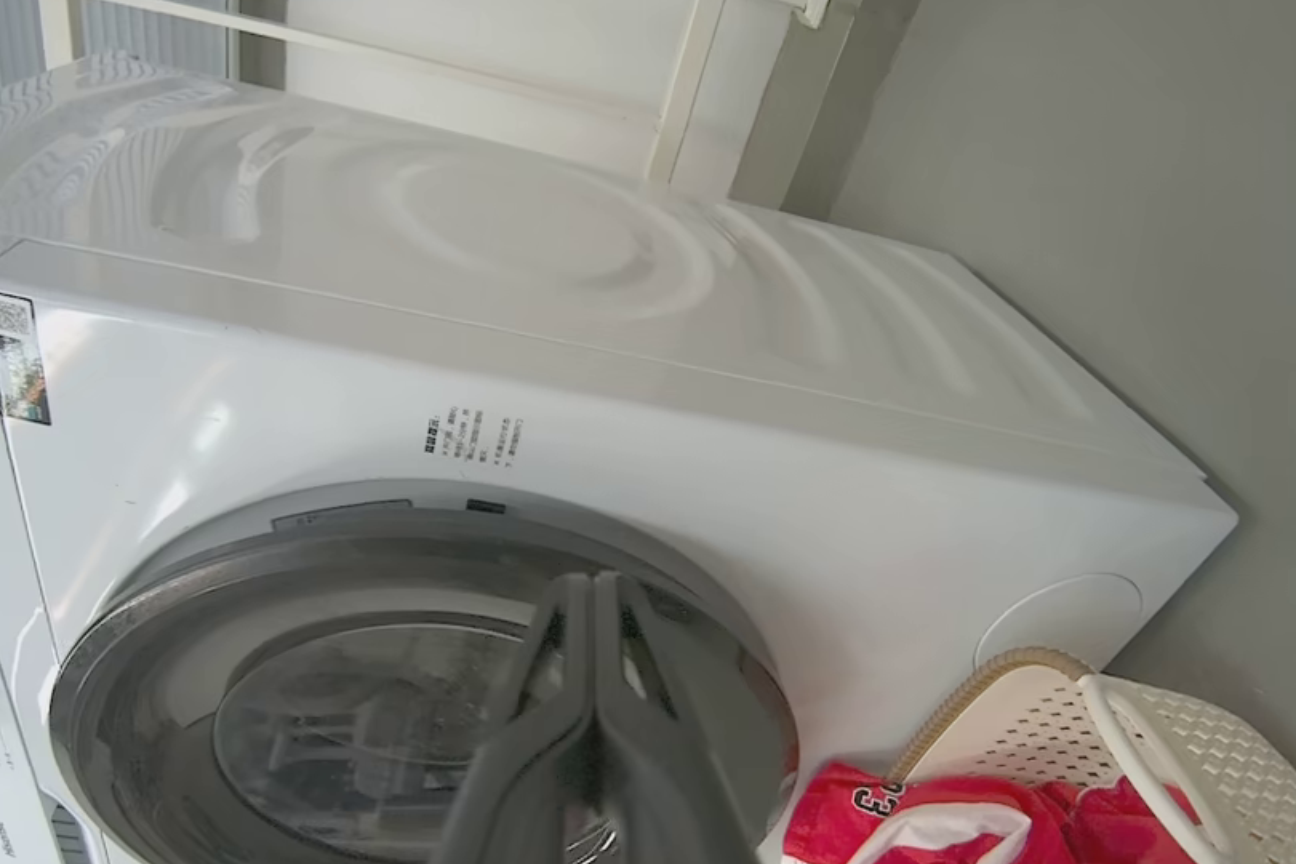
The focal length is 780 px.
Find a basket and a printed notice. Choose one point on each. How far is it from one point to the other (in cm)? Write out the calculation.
Basket: at (1042, 722), depth: about 53.3 cm
Printed notice: at (474, 437), depth: about 41.8 cm
Offset in the image plane: about 42.1 cm
Depth offset = 53.3 - 41.8 = 11.5 cm
Distance = sqrt(offset in the image plane^2 + depth offset^2) = sqrt(42.1^2 + 11.5^2) = 43.6 cm
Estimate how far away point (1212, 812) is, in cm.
35.3
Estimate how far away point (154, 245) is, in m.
0.42
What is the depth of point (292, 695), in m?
0.53
